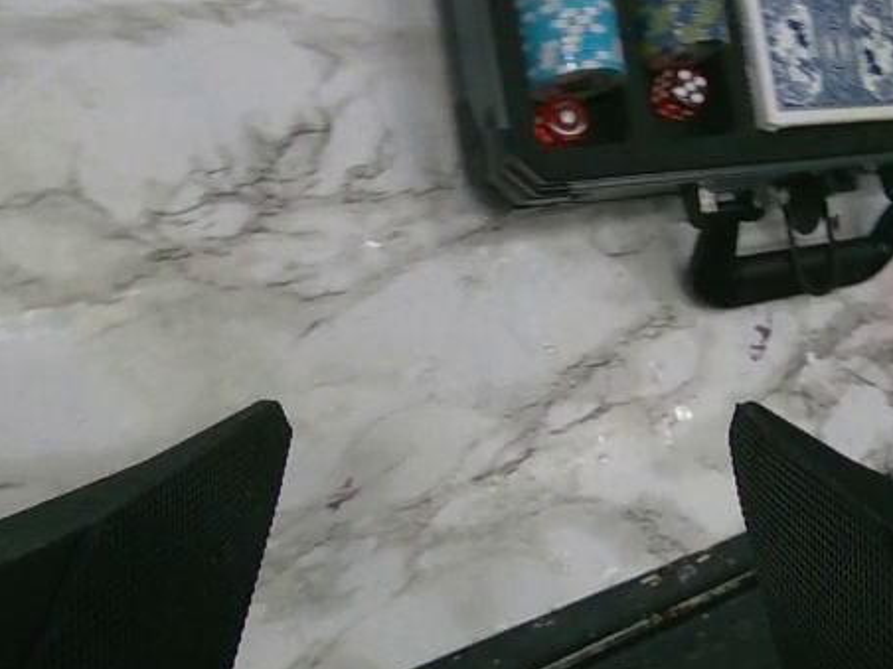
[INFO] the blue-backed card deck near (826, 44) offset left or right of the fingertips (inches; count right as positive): +5.3
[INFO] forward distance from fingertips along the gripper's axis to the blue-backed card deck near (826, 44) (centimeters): 23.4
